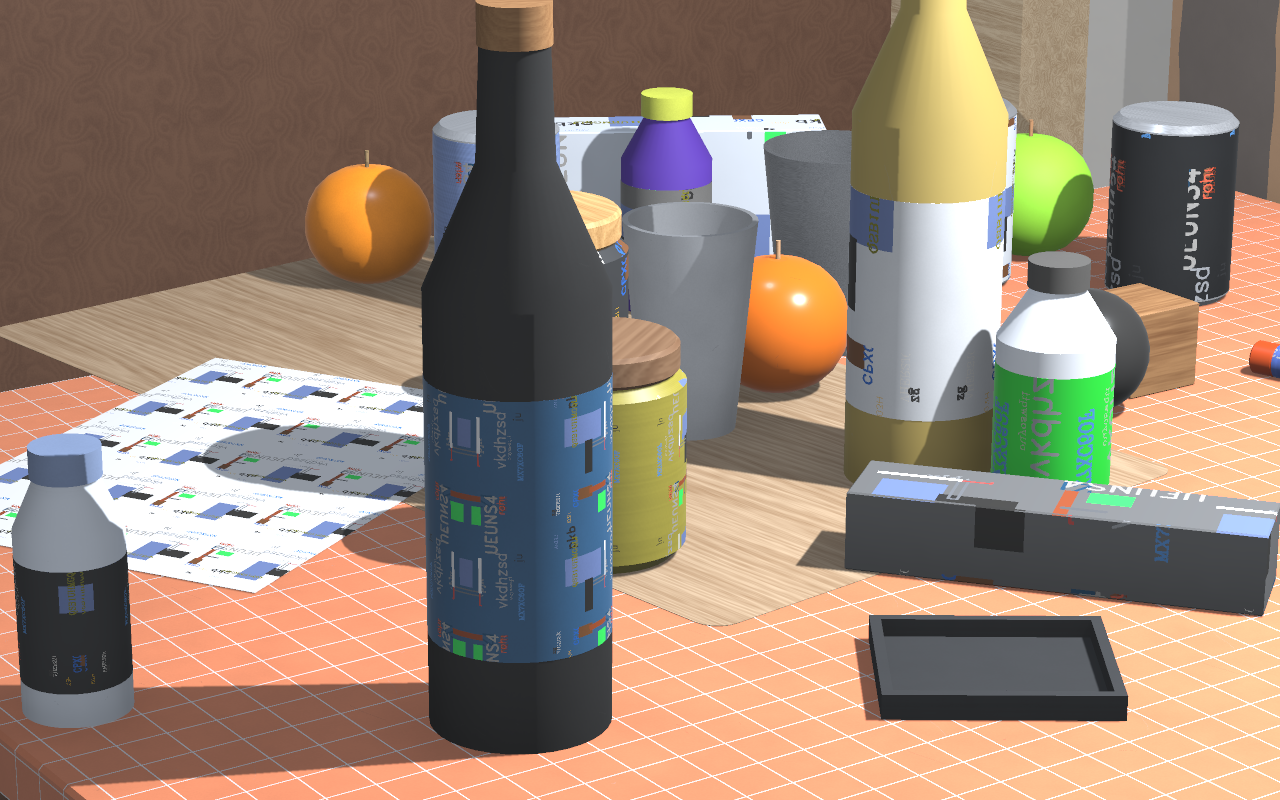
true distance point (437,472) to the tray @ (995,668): 0.27 m
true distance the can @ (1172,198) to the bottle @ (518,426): 0.73 m
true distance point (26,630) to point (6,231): 0.82 m
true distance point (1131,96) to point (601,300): 3.81 m
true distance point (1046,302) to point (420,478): 0.33 m
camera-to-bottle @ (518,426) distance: 1.27 m
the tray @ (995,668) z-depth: 1.39 m
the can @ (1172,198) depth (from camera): 1.90 m
